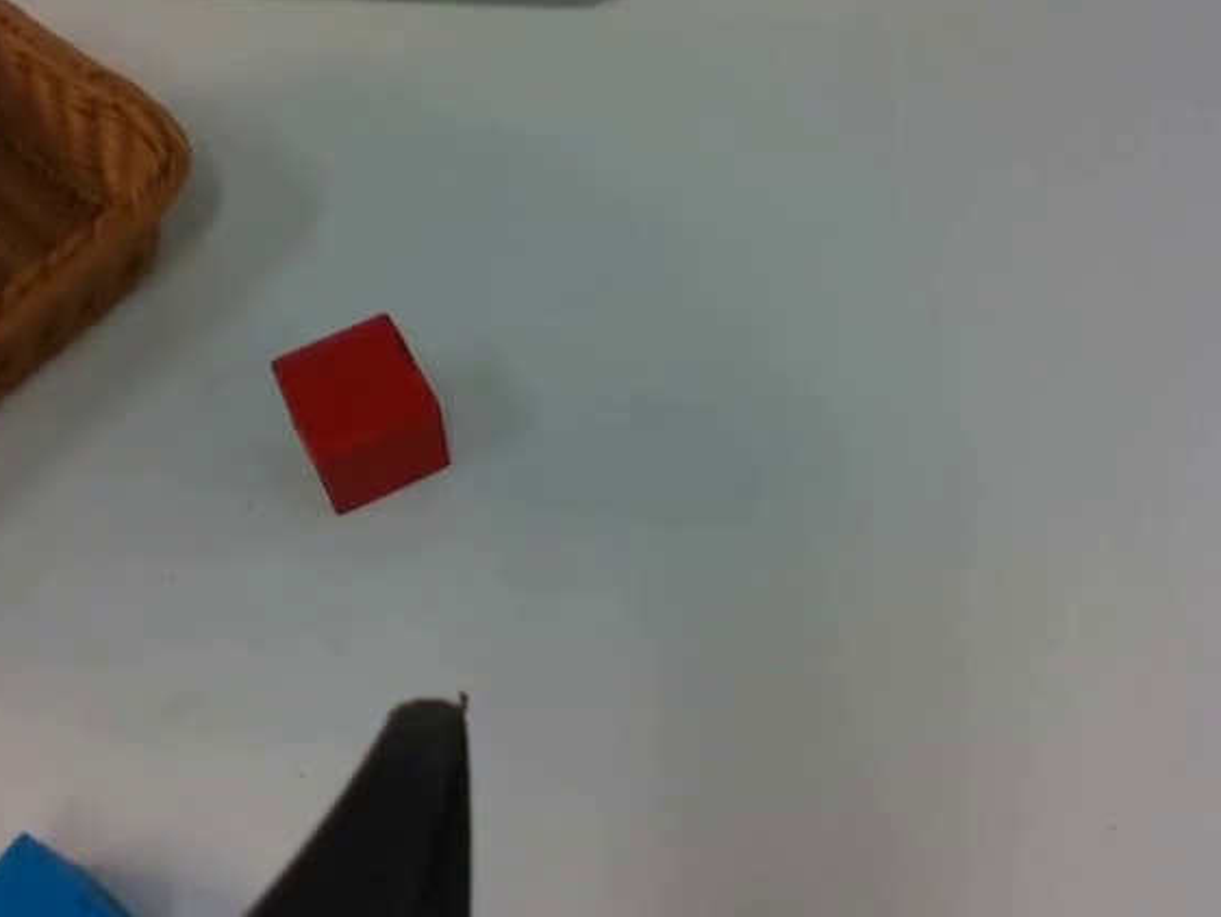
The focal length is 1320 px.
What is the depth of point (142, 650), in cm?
49.2
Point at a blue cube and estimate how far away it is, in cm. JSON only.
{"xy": [33, 881], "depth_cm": 40.4}
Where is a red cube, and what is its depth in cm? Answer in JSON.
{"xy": [363, 411], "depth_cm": 48.3}
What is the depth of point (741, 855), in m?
0.442
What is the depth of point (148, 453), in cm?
53.6
